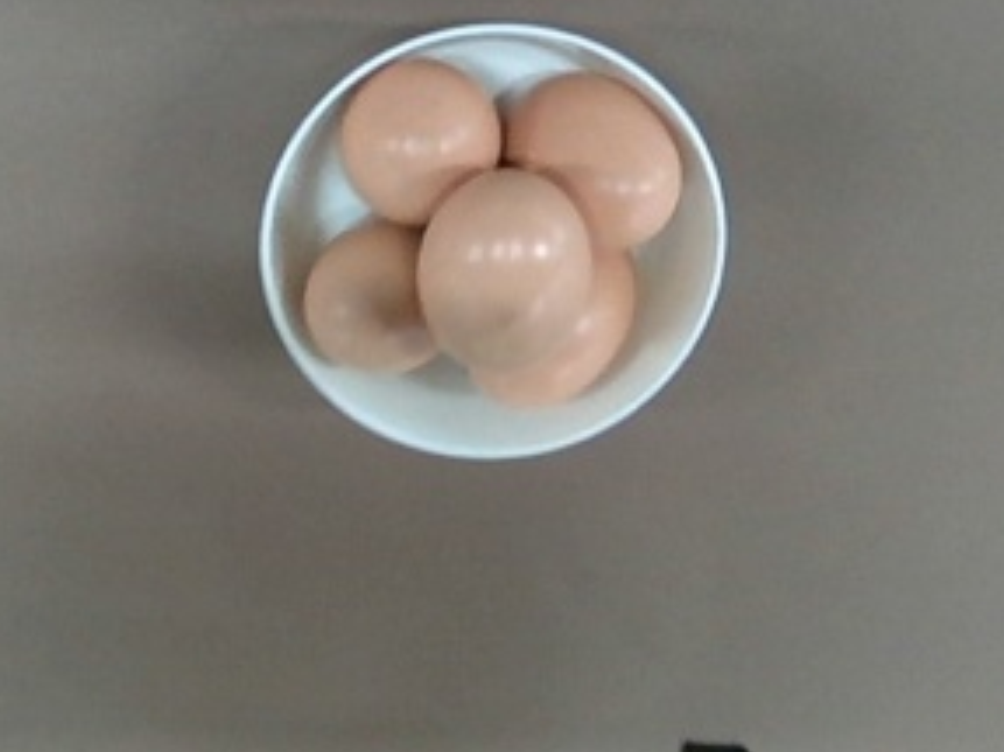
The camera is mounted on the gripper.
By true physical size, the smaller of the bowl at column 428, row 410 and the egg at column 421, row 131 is the egg.
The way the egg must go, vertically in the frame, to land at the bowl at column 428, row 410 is down.
